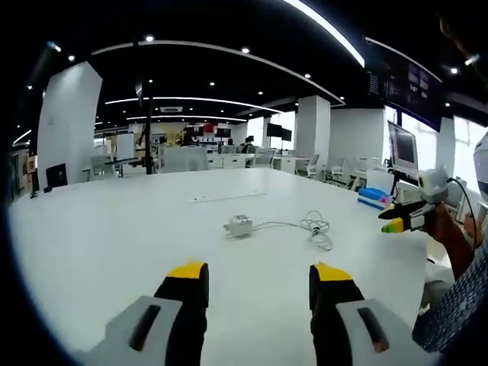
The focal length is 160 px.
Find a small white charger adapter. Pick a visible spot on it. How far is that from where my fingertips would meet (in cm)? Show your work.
Where the fingertips would meet: pixel (251, 250), depth: about 12.4 cm
Small white charger adapter: pixel (239, 226), depth: about 31.5 cm
Forward = object depth - fingertip depth = 31.5 - 12.4 = 19.1 cm
Right of the fingertips: about -2.6 cm
Down from the fingertips: about 2.7 cm
Straight-line distance = sqrt(forward^2 + right^2 + down^2) = sqrt(19.1^2 + (-2.6)^2 + 2.7^2) = 19.5 cm
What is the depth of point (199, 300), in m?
0.067
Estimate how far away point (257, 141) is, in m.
5.618
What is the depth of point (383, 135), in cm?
330.6
